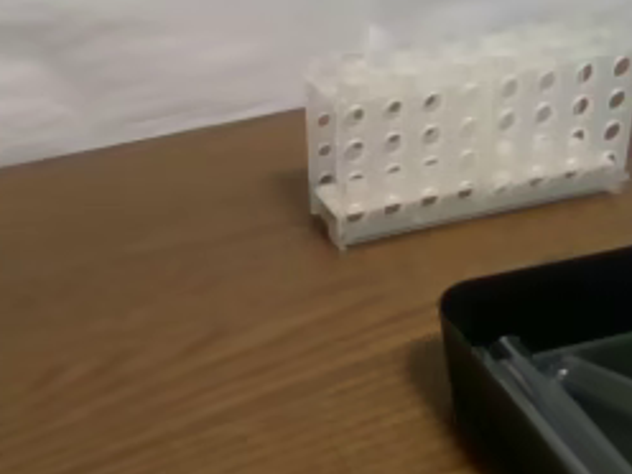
please estimate depth for point (493,207)
Use mm. Answer in JSON. -> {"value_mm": 520}
Please report the distance between the lens and point (579,151). Use mm. Answer in JSON. -> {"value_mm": 530}
Which is further off, point (59,194) or point (143,299)? Answer in JSON. -> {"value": "point (59,194)"}
distance from camera to point (172,314)? Use mm. Answer in JSON. -> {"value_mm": 435}
Which sits further from the lens, point (490,161) or point (459,388)? Answer in JSON. -> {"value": "point (490,161)"}
